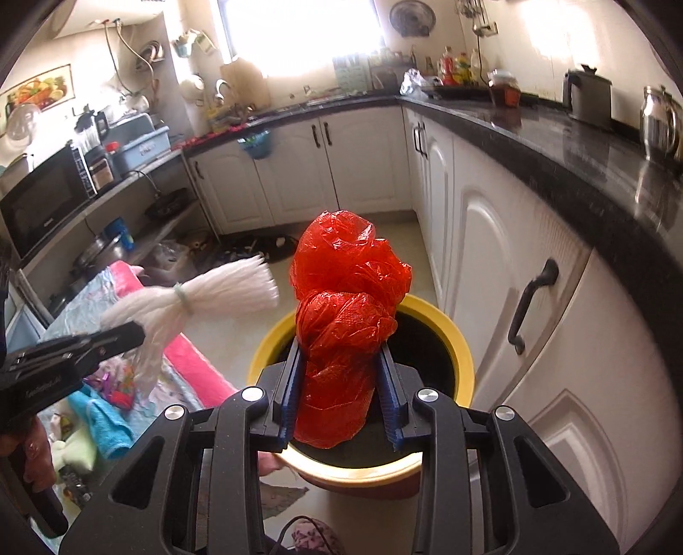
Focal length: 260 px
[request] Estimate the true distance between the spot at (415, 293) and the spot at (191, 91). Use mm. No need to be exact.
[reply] About 1951 mm.
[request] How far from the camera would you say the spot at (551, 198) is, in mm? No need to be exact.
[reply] About 123 mm.
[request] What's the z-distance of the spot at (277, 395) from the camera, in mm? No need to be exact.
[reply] About 78 mm.
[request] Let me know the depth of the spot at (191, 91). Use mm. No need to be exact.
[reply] About 1262 mm.
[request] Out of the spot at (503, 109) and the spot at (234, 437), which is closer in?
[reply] The spot at (234, 437).
